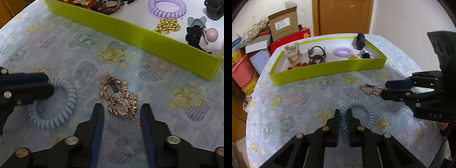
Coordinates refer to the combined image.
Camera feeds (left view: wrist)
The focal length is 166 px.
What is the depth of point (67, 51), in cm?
19.2
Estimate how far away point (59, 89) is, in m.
0.16
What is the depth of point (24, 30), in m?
0.24
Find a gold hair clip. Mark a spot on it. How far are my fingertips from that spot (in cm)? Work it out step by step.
Where the fingertips would meet: at (122, 112), depth ~ 12.9 cm
Gold hair clip: at (119, 96), depth ~ 14.5 cm
Forward = object depth - fingertip depth = 14.5 - 12.9 = 1.6 cm
Right of the fingertips ~ -0.3 cm
Down from the fingertips ~ -1.0 cm
Straight-line distance = sqrt(forward**2 + right**2 + down**2) = sqrt(1.6**2 + (-0.3)**2 + (-1.0)**2) = 1.9 cm
